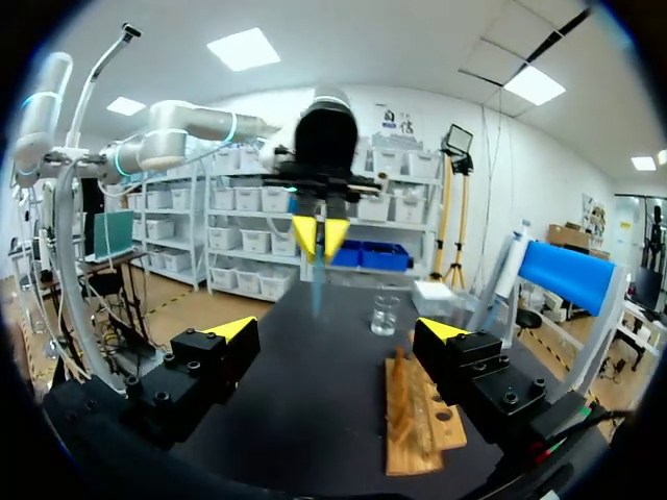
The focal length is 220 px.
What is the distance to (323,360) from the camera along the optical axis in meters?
0.385

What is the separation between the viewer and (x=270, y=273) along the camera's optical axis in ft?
7.187

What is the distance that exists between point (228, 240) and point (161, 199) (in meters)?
1.349

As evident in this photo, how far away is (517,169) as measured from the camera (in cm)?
206.3

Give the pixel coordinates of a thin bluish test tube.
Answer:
(316, 283)

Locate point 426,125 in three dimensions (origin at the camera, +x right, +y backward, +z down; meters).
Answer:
(1.041, -2.165, -1.390)

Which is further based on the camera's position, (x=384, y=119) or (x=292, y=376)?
(x=384, y=119)

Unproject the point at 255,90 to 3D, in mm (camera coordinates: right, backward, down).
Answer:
(-1103, -2276, -2068)

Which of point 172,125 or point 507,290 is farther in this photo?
point 172,125

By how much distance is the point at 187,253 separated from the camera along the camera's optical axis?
252.5 centimetres

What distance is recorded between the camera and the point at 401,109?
2.169m

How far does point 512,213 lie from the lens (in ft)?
7.114

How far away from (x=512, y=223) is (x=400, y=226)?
1744 mm

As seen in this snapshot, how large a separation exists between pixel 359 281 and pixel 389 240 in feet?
1.943

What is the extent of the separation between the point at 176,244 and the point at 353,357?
2.772m

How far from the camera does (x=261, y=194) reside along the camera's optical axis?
2013 millimetres

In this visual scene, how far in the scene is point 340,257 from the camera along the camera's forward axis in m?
1.926

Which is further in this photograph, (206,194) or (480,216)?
(480,216)
